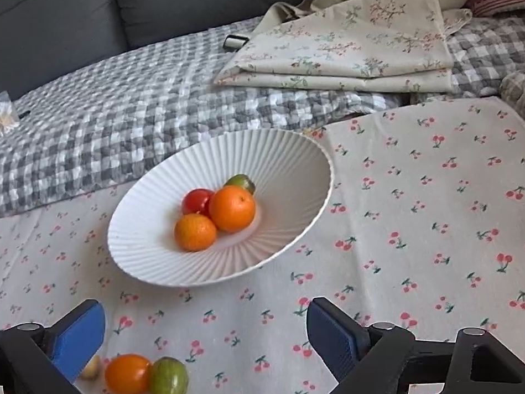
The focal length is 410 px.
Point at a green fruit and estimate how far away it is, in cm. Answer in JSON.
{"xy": [169, 380], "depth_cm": 26.2}
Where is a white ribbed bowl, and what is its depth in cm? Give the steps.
Position in the image: (295, 162)
Edge pixels: (112, 258), (331, 158)
Size in the image = √((331 - 112)² + (258 - 158)²) = 241 px
Real size ≈ 21.3 cm
Distance = focal length · real size / size in the image = 410 · 21.3 / 241 = 36.2 cm
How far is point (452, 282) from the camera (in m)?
0.254
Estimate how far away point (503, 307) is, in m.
0.218
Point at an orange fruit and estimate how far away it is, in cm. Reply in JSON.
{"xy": [127, 375], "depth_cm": 27.7}
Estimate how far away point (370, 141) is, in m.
0.405
